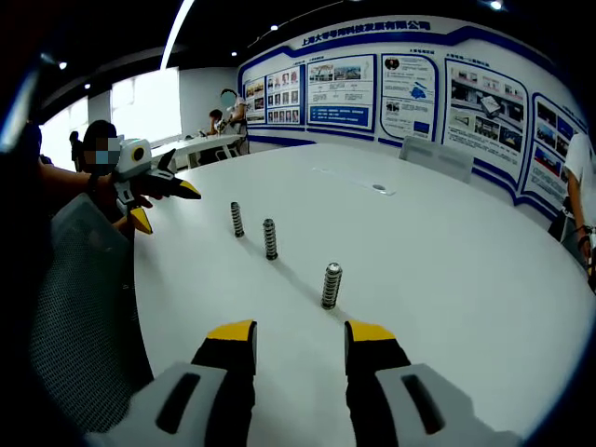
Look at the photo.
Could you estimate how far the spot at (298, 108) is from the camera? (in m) 2.80
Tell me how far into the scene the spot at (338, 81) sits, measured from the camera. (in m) 2.07
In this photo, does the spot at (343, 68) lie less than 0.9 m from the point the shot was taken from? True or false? False.
